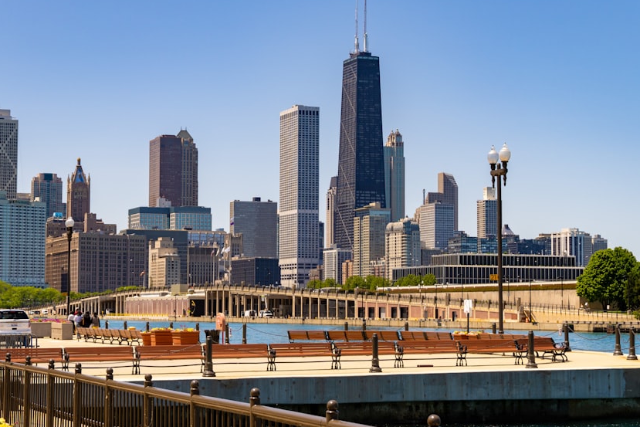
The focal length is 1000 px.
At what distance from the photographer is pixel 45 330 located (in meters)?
62.3

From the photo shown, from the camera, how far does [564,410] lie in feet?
105

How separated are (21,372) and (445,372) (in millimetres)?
15826

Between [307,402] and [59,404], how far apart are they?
13.3 m

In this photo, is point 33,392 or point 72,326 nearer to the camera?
point 33,392

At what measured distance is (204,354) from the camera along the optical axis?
3287cm

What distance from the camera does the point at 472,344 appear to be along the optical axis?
123ft

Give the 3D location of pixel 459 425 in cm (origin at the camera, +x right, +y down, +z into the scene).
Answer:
(433, 658, 3095)

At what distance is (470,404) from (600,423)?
4377 millimetres

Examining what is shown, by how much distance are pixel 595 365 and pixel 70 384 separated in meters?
22.6

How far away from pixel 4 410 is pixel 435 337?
89.0ft

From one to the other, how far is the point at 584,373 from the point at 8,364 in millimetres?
19629

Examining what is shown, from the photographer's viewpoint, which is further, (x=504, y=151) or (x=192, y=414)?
(x=504, y=151)

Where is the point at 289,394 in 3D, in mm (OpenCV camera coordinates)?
(-892, 5248, 28926)

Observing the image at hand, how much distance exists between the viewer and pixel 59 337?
59813 mm

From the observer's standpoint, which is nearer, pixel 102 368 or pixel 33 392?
pixel 33 392

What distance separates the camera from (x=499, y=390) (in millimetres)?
31039

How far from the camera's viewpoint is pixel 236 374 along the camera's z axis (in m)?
30.3

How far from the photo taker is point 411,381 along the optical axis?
1186 inches

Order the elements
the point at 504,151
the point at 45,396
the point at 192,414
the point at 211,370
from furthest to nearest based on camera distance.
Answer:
the point at 504,151 → the point at 211,370 → the point at 45,396 → the point at 192,414

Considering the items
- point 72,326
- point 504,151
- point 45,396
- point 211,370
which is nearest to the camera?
point 45,396

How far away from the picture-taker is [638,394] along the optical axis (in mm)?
32317

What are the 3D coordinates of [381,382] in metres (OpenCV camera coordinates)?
(1.84, 5.03, 29.70)
